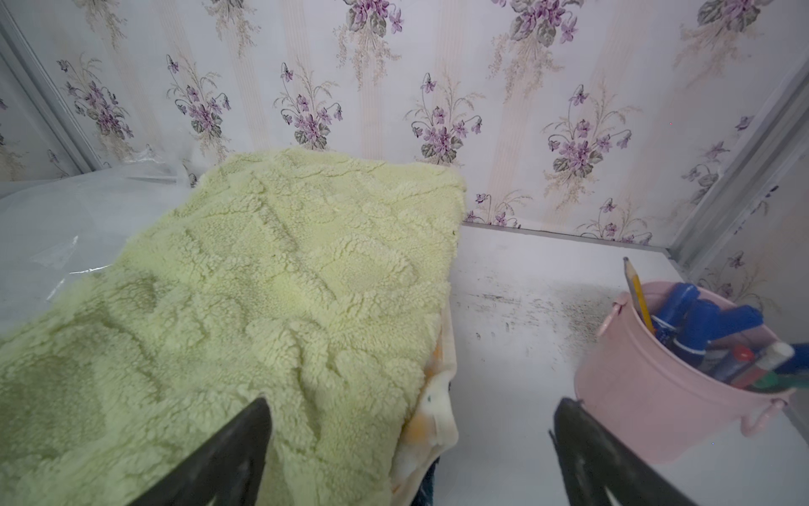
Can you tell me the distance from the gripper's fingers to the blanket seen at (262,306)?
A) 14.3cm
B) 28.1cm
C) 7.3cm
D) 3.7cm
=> A
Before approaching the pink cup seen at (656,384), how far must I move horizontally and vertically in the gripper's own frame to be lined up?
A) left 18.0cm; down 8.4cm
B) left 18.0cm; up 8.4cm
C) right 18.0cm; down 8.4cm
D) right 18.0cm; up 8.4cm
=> C
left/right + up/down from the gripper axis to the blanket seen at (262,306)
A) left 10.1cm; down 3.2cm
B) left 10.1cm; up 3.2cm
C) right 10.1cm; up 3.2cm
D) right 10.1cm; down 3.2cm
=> A
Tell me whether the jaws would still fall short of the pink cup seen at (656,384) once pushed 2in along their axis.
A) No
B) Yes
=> B
